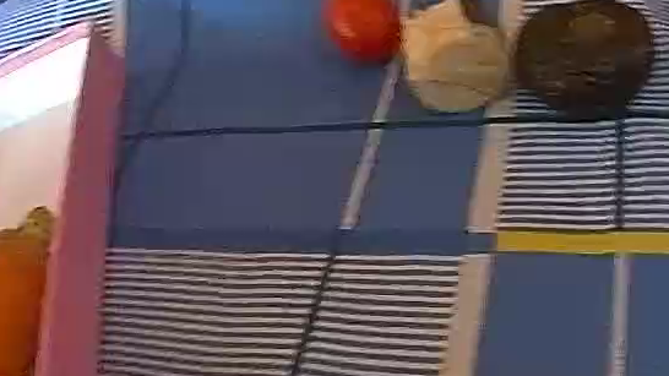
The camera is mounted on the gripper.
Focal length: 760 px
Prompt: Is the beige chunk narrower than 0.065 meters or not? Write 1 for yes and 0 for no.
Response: 1

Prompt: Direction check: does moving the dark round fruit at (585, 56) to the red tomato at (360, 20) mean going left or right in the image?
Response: left

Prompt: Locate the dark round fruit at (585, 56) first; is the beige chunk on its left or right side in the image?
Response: left

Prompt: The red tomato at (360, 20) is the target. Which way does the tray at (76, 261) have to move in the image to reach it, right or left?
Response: right

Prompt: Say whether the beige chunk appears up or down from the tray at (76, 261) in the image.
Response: up

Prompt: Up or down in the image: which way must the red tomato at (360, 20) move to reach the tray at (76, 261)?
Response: down

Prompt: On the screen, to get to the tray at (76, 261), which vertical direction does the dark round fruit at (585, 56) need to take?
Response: down

